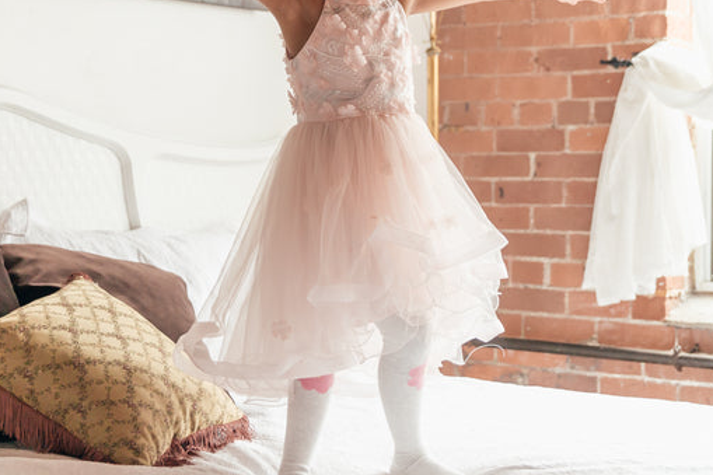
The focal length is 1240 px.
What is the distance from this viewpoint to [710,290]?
3.48 meters

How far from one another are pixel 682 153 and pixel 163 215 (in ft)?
4.51

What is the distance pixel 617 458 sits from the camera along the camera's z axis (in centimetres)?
193

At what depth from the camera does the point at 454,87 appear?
382cm

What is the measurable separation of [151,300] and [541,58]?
1.67m

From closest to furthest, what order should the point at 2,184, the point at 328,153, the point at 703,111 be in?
the point at 328,153, the point at 2,184, the point at 703,111

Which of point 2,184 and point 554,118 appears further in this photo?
point 554,118

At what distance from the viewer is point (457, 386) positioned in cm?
267

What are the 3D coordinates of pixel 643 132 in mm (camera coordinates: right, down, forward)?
(775, -282, 3306)

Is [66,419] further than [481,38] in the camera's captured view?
No

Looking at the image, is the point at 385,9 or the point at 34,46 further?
the point at 34,46

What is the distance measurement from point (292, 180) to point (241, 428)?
19.6 inches

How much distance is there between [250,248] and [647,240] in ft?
5.38

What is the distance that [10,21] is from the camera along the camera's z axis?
269cm

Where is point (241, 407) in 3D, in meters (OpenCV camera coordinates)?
(-0.22, 0.33, 2.46)

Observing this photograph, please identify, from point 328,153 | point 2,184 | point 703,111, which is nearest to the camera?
point 328,153

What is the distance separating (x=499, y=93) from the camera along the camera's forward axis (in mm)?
3710

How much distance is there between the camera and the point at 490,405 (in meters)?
2.45

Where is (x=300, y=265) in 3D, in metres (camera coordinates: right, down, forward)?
(-0.08, 0.04, 1.84)

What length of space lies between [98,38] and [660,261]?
1534mm

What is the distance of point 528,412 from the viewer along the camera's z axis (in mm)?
2371

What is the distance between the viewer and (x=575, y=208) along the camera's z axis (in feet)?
11.6

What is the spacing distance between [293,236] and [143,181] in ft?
3.76
